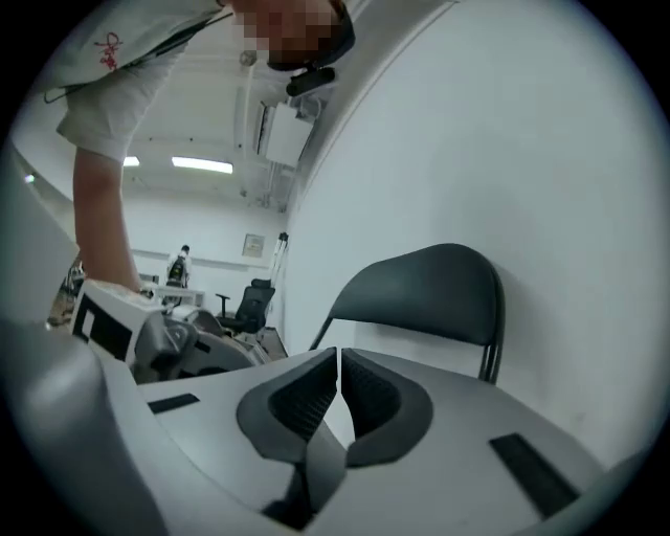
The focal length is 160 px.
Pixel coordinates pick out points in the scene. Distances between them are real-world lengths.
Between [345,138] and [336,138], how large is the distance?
0.288 meters

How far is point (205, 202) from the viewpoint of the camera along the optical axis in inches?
129.29

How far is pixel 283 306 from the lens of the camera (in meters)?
2.569

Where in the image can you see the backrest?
(430, 288)

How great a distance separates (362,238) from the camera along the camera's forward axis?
709 millimetres

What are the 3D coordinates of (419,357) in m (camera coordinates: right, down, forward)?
(0.220, 0.238, 0.360)

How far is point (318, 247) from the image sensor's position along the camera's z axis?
125.9 cm

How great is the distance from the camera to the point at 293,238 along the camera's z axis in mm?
2444

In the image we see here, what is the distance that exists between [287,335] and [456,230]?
88.93 inches

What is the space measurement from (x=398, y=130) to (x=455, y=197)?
1.495 ft

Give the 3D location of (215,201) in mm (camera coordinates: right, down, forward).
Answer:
(-3206, -1768, 3397)

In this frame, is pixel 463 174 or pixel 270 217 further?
pixel 270 217

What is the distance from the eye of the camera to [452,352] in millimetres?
286

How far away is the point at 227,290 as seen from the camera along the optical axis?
11.190ft

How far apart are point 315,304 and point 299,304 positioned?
1.572 ft

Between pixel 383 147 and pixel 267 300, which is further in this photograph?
pixel 267 300

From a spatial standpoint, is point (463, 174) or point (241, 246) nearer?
point (463, 174)

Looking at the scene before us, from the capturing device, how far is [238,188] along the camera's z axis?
3.329m
